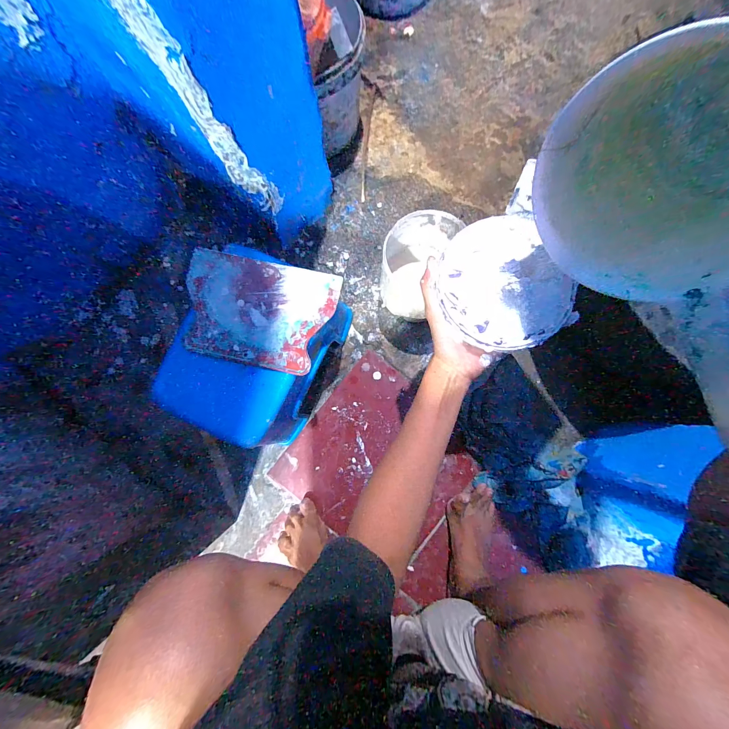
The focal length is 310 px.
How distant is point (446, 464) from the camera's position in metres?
0.571

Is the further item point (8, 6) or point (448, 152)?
point (448, 152)

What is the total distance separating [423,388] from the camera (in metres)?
0.350

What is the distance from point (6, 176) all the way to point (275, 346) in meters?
0.373

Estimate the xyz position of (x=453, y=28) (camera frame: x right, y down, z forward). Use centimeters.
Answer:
(19.8, -74.5, 68.8)

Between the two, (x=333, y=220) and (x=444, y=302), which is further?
(x=333, y=220)

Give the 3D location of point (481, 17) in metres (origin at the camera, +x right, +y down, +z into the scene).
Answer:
(0.260, -0.773, 0.693)

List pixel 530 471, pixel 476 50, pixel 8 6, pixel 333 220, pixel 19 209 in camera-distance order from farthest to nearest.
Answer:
pixel 476 50 > pixel 333 220 > pixel 530 471 > pixel 19 209 > pixel 8 6

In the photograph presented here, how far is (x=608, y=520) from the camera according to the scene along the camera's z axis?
1.794 feet

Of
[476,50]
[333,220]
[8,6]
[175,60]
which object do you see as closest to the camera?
[175,60]

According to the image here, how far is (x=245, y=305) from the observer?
0.437 m

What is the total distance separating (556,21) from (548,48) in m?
0.069

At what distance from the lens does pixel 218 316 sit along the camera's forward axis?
0.436m

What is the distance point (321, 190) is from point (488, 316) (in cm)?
39.4

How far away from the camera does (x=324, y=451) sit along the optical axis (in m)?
0.570

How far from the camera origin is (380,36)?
68.2cm

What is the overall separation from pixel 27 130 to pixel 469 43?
0.820 meters

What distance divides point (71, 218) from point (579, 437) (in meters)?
0.871

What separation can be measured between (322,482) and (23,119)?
629 mm

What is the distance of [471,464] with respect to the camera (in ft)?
1.852

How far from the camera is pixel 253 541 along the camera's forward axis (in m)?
0.561

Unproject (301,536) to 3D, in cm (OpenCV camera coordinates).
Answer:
(-10.7, 29.3, 53.0)

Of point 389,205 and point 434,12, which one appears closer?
point 389,205
